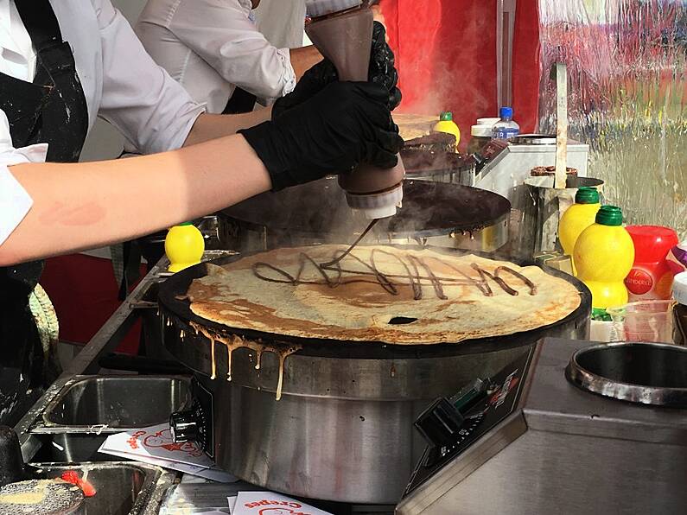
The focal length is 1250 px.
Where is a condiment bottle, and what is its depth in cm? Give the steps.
Position in the image: (605, 258)
Edges: (605, 206), (605, 308)
Apparent span = 308 - 206 = 102 px
Real span: about 11.4 cm
Distance from the camera = focal length * real span / apparent span = 1250 * 11.4 / 102 = 139.7 cm
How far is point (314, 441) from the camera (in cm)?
111.0
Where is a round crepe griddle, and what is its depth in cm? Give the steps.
Position in the image: (356, 349)
Edges: (162, 311), (588, 318)
Apparent span = sqrt((588 - 162)^2 + (318 - 311)^2) = 426 px
Real span: about 38.2 cm
Distance from the camera = focal length * real span / apparent span = 1250 * 38.2 / 426 = 112.1 cm
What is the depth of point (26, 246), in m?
1.116
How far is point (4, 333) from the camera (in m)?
1.414
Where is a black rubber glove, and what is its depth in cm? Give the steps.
Position in the image: (328, 135)
Edges: (257, 155), (391, 116)
Apparent span = sqrt((391 - 257)^2 + (155 - 116)^2) = 140 px
Real span: about 13.1 cm
Distance from the camera = focal length * real span / apparent span = 1250 * 13.1 / 140 = 117.0 cm
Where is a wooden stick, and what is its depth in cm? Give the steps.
Position in the image: (561, 125)
Edges: (561, 62), (561, 188)
Apparent span = 188 - 62 = 126 px
Real span: about 18.0 cm
Distance from the camera = focal length * real span / apparent span = 1250 * 18.0 / 126 = 178.6 cm
